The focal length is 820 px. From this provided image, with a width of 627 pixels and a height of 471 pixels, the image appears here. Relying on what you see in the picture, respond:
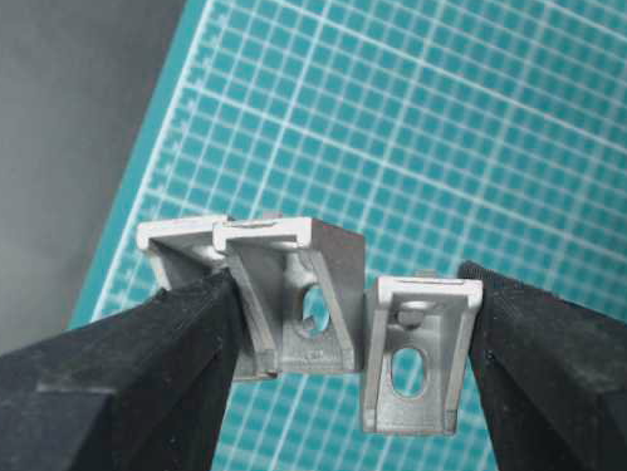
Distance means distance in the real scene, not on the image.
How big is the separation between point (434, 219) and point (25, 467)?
12.91 inches

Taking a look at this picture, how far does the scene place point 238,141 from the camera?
37.6cm

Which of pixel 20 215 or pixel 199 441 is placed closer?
pixel 199 441

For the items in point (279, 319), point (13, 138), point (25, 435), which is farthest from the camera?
point (13, 138)

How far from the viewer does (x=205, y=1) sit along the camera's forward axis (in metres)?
0.370

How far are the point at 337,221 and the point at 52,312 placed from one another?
138 mm

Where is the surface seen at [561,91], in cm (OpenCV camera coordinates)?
(12.1, -7.1, 39.8)

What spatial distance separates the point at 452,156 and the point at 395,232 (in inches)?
1.82

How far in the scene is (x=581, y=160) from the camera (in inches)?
15.87

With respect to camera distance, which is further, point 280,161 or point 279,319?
point 280,161

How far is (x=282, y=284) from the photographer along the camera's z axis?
0.510ft

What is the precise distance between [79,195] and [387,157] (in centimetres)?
14.3

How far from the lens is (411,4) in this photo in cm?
38.4

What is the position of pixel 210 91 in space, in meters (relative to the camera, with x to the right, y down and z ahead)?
(-0.046, -0.065, 0.372)

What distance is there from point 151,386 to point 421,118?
1.006ft

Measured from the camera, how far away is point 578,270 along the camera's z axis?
1.345 feet

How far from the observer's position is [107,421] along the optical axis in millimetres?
86

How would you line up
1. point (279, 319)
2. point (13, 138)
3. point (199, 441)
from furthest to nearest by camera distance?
1. point (13, 138)
2. point (279, 319)
3. point (199, 441)

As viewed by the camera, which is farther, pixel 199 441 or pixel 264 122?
pixel 264 122

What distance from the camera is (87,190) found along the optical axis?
374 mm

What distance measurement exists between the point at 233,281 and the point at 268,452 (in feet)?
0.867

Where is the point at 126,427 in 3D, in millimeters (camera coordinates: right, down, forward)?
(-21, 22, 92)

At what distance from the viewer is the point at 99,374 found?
3.68 inches
